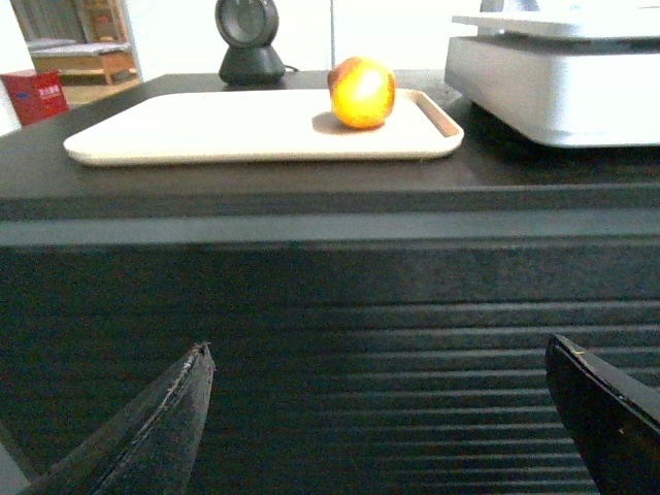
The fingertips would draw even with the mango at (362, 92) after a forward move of 29.3 cm.
